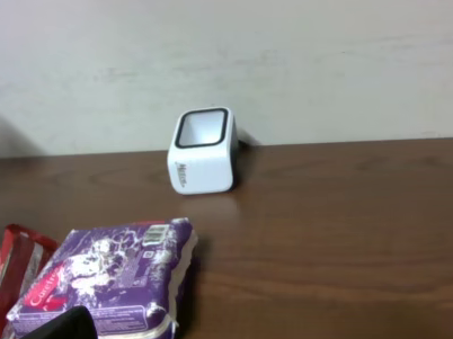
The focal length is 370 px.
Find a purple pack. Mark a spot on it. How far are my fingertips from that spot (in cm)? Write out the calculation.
Where the fingertips would meet: pixel (268, 331), depth ≈ 9.5 cm
Purple pack: pixel (113, 271), depth ≈ 29.9 cm
Forward = object depth - fingertip depth = 29.9 - 9.5 = 20.4 cm
Right of the fingertips ≈ -12.8 cm
Down from the fingertips ≈ 2.7 cm
Distance = sqrt(forward^2 + right^2 + down^2) = sqrt(20.4^2 + (-12.8)^2 + 2.7^2) = 24.2 cm
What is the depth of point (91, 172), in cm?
63.8
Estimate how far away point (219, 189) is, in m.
0.508
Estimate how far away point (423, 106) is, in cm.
55.3
